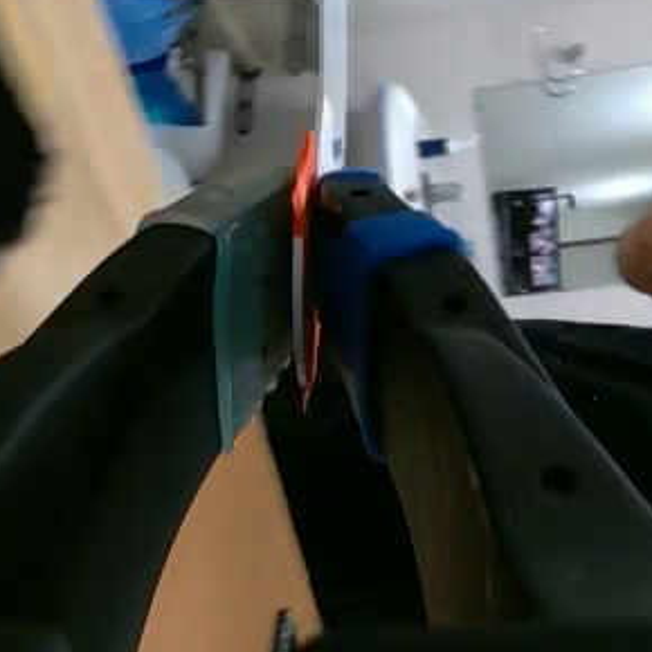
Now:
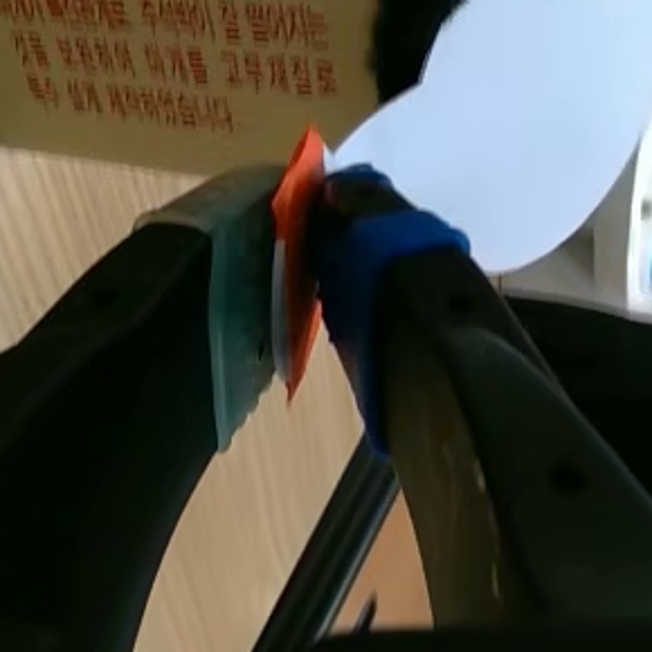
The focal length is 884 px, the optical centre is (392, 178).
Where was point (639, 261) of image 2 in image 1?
hidden
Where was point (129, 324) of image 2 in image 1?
on the gripper
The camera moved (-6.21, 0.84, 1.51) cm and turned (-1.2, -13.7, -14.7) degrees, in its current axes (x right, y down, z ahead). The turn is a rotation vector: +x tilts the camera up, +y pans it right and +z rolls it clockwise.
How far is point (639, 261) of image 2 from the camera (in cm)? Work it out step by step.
Same point in image 1: hidden, so can't triangulate
Depth ≈ 234.7 cm
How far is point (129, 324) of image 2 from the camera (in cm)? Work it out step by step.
Same point in image 1: it moves with the camera, so can't triangulate
Depth ≈ 8.3 cm
